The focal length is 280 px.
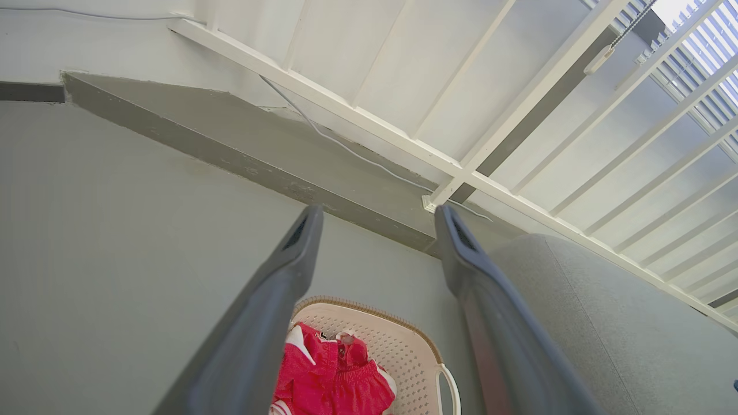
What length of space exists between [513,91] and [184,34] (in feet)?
3.19

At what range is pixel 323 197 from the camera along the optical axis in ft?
2.52

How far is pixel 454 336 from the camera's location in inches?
28.17

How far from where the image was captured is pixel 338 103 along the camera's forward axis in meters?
0.74

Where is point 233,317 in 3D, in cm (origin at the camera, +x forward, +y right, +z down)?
(6.3, -3.1, 2.8)

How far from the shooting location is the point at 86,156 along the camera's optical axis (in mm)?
563

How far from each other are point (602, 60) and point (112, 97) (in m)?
1.21

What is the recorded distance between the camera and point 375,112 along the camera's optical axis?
100.9 centimetres

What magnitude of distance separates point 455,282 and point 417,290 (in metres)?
0.73

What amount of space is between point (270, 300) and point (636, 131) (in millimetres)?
1362

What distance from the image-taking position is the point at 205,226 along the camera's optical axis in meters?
0.59

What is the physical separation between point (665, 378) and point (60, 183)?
1096 mm

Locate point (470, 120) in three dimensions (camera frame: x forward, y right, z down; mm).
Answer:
(1013, 371, -275)

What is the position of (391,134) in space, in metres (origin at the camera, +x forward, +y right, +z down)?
(0.788, 0.065, -0.173)

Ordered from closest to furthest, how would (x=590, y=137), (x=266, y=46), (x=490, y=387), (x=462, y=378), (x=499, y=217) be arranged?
(x=490, y=387) → (x=462, y=378) → (x=266, y=46) → (x=590, y=137) → (x=499, y=217)

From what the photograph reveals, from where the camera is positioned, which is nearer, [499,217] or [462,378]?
[462,378]

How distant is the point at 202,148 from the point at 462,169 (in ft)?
2.35

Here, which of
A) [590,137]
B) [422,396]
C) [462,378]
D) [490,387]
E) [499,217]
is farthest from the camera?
[499,217]

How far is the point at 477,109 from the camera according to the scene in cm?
98.7

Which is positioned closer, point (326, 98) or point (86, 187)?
point (86, 187)

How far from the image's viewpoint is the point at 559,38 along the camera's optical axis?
83.1cm

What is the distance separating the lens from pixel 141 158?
62.5cm

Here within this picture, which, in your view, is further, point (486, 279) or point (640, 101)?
point (640, 101)
